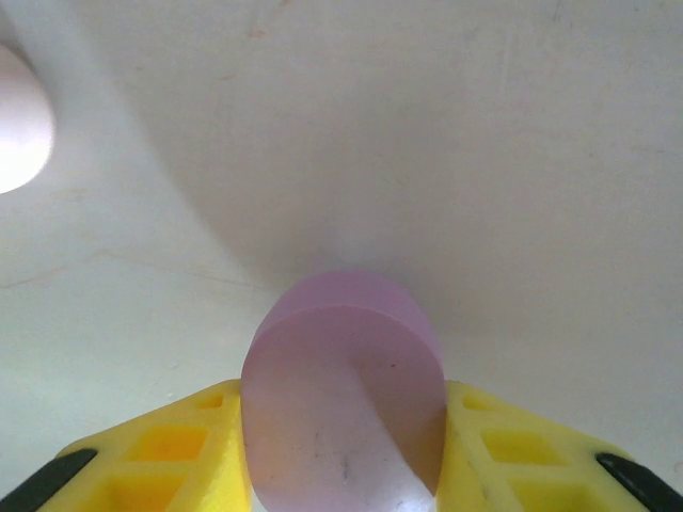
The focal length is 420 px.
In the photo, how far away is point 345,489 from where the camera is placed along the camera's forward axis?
80 millimetres

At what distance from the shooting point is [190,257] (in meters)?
0.114

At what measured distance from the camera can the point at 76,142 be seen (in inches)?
4.26

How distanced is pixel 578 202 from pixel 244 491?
0.095 meters

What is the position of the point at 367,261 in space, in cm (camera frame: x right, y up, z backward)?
(0.7, -0.2, -10.9)

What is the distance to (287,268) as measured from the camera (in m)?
0.112

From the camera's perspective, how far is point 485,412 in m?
0.077

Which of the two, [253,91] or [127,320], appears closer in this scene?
[253,91]

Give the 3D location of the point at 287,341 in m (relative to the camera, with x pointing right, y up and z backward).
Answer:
(-0.009, -0.016, -0.077)

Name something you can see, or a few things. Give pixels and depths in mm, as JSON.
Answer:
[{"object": "pale pink oval case", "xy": [19, 117], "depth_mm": 93}, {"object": "light purple oval charging case", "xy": [342, 400], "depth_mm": 77}]

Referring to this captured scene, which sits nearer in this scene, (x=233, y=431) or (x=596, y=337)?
(x=233, y=431)

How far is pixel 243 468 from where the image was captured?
0.077 metres

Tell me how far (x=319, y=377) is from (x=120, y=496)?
0.035m

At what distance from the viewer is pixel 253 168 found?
0.105m

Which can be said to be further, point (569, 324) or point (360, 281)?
point (569, 324)

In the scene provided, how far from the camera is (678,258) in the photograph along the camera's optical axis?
0.328ft
